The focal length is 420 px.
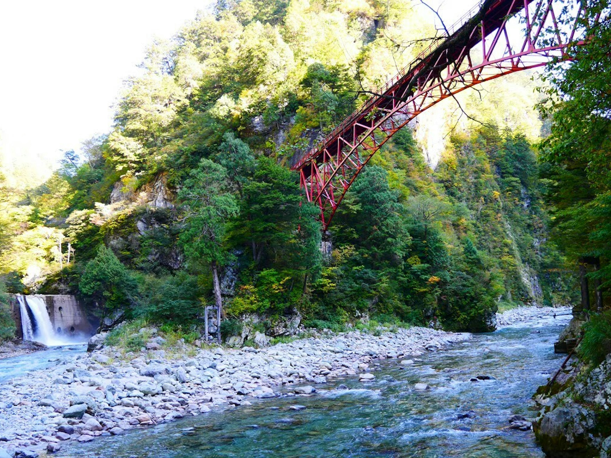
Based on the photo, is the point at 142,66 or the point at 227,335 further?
the point at 142,66

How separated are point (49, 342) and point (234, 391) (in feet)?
64.8

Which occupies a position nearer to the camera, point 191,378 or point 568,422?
point 568,422

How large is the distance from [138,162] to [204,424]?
28.8 metres

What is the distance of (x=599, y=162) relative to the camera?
688cm

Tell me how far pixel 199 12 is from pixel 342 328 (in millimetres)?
45977

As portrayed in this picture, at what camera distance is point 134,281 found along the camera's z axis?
77.3ft

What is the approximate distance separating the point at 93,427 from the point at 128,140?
2877 centimetres

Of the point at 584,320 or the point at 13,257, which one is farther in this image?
the point at 13,257

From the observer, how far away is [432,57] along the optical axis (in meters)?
10.6

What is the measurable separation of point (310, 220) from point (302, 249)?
1366 mm

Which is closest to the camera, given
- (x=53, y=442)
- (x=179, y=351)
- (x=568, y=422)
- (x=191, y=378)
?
(x=568, y=422)

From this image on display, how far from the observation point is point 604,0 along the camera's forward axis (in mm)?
4287

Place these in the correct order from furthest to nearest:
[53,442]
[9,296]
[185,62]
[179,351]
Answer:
[185,62] > [9,296] > [179,351] > [53,442]

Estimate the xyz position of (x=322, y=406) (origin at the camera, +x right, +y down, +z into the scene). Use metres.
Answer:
(0.36, 3.71, 8.80)

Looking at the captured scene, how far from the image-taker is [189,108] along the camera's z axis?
35027mm

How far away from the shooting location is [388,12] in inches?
1591

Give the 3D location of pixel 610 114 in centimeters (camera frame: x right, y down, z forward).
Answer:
(463, -174, 628)

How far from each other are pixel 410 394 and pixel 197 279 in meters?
11.5

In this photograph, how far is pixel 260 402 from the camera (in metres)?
9.56

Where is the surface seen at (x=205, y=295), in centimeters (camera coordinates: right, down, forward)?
(-424, 282, 1814)

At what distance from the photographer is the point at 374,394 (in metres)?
9.57

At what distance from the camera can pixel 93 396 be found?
8.99 m
